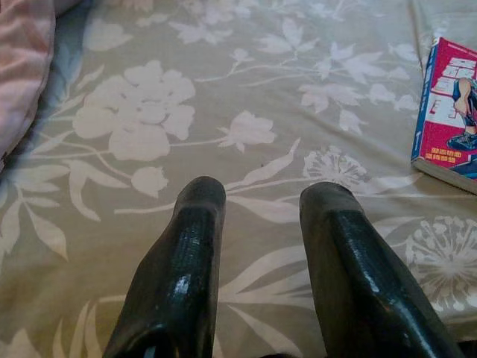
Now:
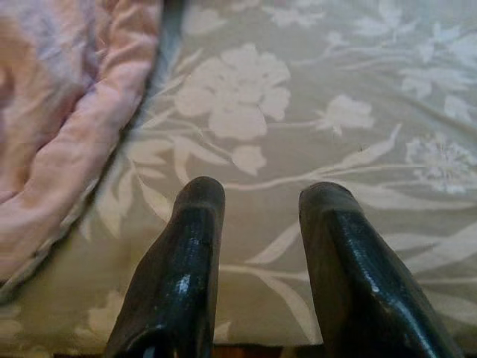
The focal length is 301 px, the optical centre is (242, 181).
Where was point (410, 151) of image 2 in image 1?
[307, 165]
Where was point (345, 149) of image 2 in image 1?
[247, 166]
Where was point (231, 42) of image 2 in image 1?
[135, 58]
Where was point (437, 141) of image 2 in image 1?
[332, 154]
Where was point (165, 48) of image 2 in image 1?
[64, 65]
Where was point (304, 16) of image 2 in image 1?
[211, 32]
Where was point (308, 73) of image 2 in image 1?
[213, 90]
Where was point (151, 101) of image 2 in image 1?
[46, 122]
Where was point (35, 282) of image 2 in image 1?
out of view
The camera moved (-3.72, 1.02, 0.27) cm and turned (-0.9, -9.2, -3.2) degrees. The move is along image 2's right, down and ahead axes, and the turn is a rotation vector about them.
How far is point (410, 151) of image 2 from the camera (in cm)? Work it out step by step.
Same point in image 1: (307, 165)
Lens distortion: small
With the camera's turn undone = (307, 165) rotated by (0.9, 9.2, 3.2) degrees = (361, 165)
Parallax in x = 361 - 410 = -49 px
Pixels from centre = 361 - 242 = 119 px
Depth = (focal length * move right - pixels from centre * move ahead) / parallax = (301 * (-3.72) - 119 * 0.27) / (-49) = (-1119.72 - 32.13) / (-49) = -1151.85 / (-49) = 23.5 cm
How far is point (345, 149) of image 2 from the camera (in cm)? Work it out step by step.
Same point in image 1: (247, 166)
Lens distortion: small
With the camera's turn undone = (247, 166) rotated by (0.9, 9.2, 3.2) degrees = (297, 163)
Parallax in x = 297 - 345 = -48 px
Pixels from centre = 297 - 242 = 55 px
Depth = (focal length * move right - pixels from centre * move ahead) / parallax = (301 * (-3.72) - 55 * 0.27) / (-48) = (-1119.72 - 14.85) / (-48) = -1134.57 / (-48) = 23.6 cm
